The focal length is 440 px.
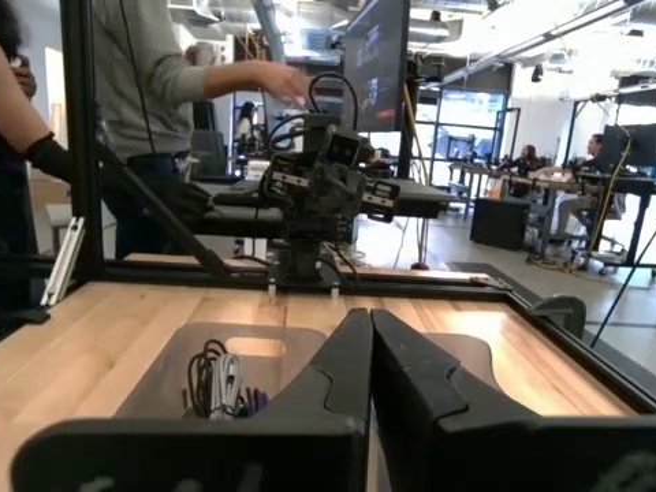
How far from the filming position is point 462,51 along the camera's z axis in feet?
18.91

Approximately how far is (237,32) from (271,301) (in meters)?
5.56

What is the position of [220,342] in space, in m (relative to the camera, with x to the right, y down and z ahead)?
(-0.101, 0.091, 0.420)

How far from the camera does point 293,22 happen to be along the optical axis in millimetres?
5506

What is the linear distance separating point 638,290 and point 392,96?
13.678 ft

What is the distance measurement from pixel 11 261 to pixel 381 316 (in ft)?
2.85

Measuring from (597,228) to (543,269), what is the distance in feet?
2.90

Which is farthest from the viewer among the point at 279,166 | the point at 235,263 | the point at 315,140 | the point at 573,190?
the point at 573,190

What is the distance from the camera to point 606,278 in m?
4.50

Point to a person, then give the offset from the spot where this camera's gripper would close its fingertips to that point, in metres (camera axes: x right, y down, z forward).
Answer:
(151, 82), offset (-0.448, -0.422, 0.989)

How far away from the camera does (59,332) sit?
0.56 meters

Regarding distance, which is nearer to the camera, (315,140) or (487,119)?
(315,140)

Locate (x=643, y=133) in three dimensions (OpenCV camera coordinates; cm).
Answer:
(329.8, -117.9, 459.5)

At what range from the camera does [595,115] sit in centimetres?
554.6

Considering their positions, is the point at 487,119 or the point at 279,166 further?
the point at 487,119

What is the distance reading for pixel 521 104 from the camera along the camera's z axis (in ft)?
19.24

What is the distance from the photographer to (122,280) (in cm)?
76.1

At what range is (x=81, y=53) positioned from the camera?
65.8 centimetres
